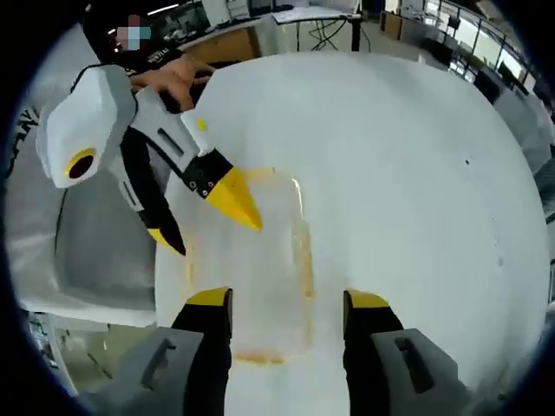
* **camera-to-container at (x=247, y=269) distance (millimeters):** 218
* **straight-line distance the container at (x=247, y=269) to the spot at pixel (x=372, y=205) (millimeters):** 181
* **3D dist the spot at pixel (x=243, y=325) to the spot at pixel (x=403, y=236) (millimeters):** 235
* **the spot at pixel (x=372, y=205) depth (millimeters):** 225
